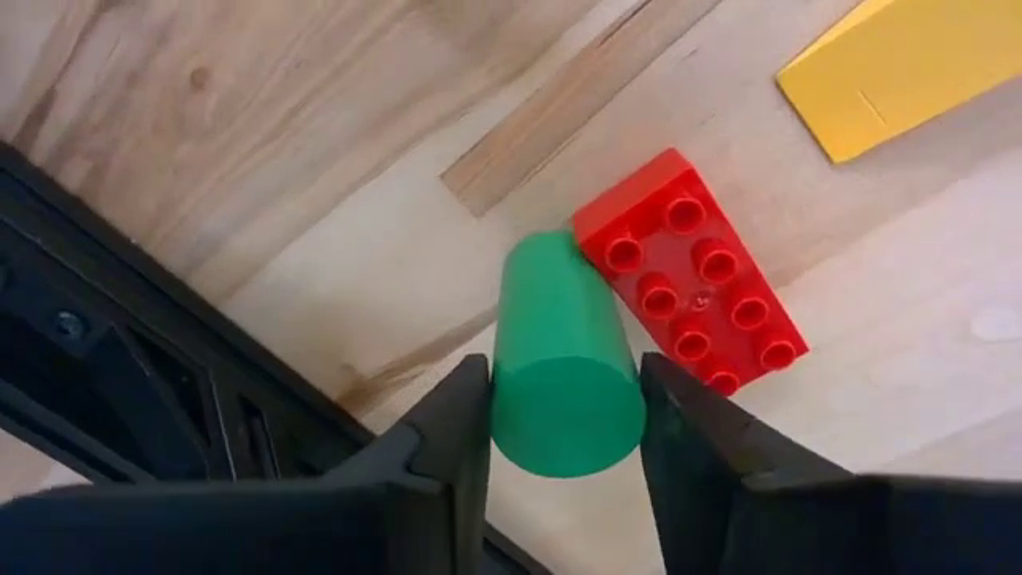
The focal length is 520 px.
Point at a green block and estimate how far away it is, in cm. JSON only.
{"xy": [558, 360], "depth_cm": 8.7}
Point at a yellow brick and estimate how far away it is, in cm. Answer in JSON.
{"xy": [911, 64], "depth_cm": 11.0}
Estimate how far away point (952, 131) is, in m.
0.127
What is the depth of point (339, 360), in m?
0.167
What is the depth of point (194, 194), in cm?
14.0
